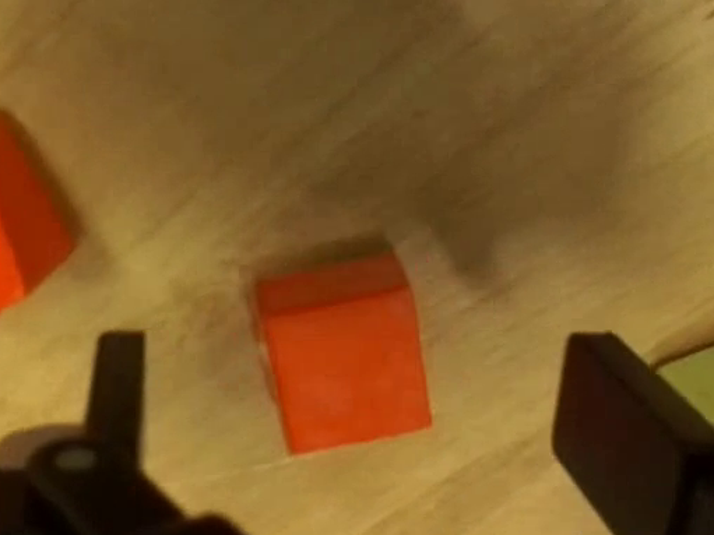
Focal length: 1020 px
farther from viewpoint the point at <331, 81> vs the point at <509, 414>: the point at <509, 414>
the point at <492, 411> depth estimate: 22 cm
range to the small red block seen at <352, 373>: 19 cm
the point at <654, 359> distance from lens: 22 cm
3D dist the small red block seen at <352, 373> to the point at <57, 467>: 8 cm
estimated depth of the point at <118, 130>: 18 cm
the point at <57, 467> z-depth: 11 cm
